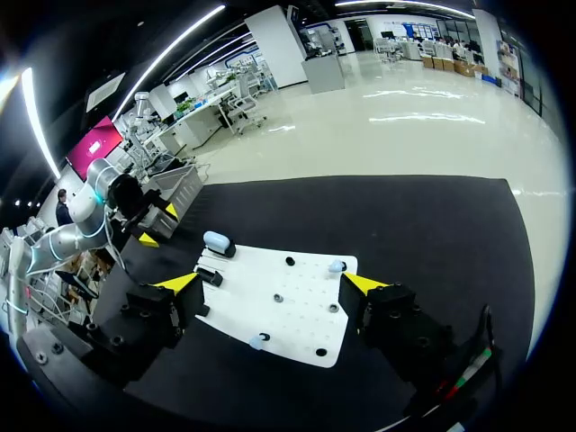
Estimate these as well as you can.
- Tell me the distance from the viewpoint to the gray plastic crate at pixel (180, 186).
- 19.5 inches
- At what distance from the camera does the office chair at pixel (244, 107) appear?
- 110.7 inches
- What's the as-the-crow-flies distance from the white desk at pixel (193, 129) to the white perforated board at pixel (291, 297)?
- 158.9 inches
